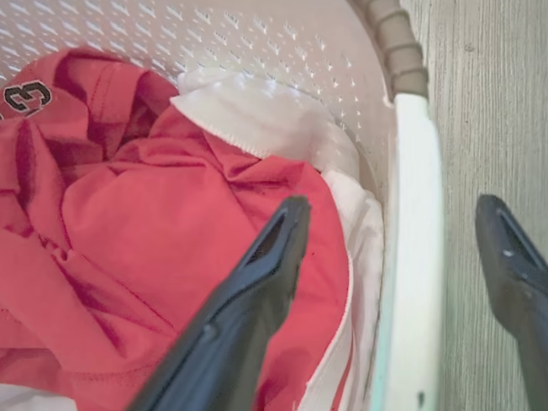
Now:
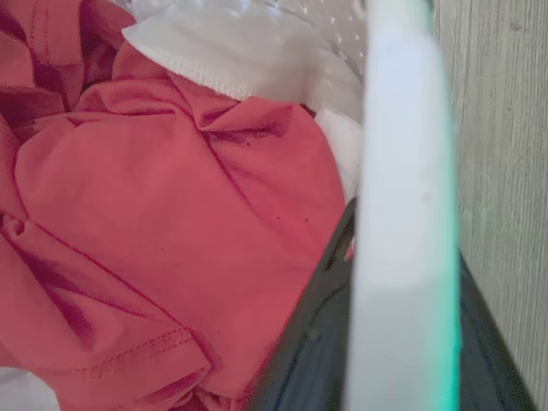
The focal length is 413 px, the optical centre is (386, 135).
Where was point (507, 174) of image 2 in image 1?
[467, 184]
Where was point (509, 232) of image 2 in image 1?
[472, 242]
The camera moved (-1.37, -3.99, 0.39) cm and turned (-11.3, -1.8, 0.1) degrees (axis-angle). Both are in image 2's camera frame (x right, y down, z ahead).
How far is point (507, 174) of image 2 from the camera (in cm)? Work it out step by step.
Same point in image 1: (467, 184)
Lens distortion: small
Without the rotation = (467, 184) rotated by (11.3, 1.8, -0.1) degrees = (480, 102)
Shift in y = 102 − 174 = -72 px
Pixels from centre = 102 − 135 = -33 px
Depth = (focal length × move down − pixels from centre × move ahead) / shift = (413 × (-3.99) − (-33) × 0.39) / (-72) = (-1647.87 − (-12.87)) / (-72) = -1635 / (-72) = 22.7 cm
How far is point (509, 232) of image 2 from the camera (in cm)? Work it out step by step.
Same point in image 1: (472, 242)
Lens distortion: small
Without the rotation = (472, 242) rotated by (11.3, 1.8, -0.1) degrees = (483, 159)
Shift in y = 159 − 232 = -73 px
Pixels from centre = 159 − 135 = 24 px
Depth = (focal length × move down − pixels from centre × move ahead) / shift = (413 × (-3.99) − 24 × 0.39) / (-73) = (-1647.87 − 9.36) / (-73) = -1657.23 / (-73) = 22.7 cm
